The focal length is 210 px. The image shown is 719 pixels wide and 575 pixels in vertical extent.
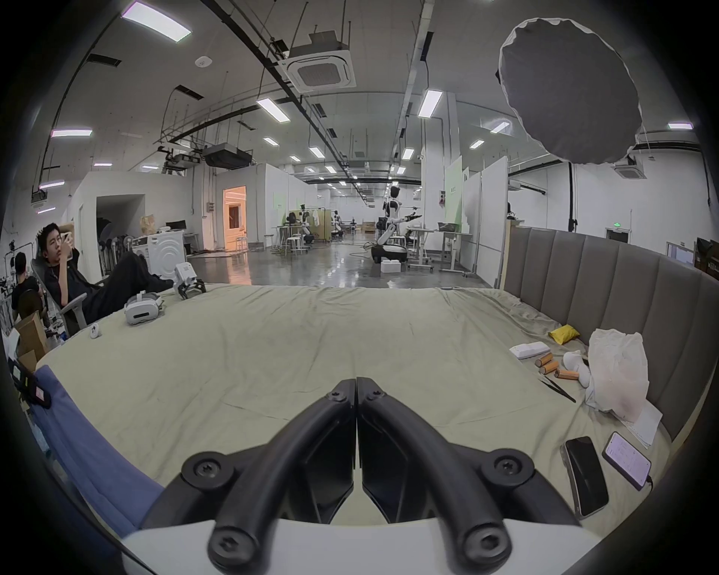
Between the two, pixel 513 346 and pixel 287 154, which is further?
pixel 287 154

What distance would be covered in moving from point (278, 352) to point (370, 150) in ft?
26.24

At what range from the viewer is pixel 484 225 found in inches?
109.91

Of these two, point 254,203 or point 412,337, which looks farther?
point 254,203

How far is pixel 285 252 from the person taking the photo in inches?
216.68

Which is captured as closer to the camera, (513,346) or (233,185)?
(513,346)

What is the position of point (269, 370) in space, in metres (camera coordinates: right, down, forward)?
(-0.202, 0.185, 0.429)

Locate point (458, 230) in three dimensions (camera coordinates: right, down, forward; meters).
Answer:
(1.744, -1.017, 3.418)

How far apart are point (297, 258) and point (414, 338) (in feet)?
15.37

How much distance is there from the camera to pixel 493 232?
2.49 meters

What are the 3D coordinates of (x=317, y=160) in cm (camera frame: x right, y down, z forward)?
(-151.0, -460.9, 669.6)

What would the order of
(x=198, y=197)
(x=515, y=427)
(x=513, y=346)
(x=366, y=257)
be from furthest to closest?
(x=198, y=197), (x=366, y=257), (x=513, y=346), (x=515, y=427)

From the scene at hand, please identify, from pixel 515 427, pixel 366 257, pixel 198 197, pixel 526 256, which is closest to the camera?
pixel 515 427

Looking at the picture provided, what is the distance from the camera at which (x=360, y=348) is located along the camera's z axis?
21.10 inches

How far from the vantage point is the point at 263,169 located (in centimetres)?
595.7

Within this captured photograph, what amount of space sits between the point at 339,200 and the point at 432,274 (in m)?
4.82

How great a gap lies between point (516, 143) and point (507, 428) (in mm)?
8825

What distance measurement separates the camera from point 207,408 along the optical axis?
290 mm

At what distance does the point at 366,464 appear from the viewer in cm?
7.7

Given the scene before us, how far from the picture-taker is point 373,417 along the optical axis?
74mm

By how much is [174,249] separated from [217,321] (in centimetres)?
234.1

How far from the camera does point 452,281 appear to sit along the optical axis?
120.47 inches

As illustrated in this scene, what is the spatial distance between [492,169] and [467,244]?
1.56 m
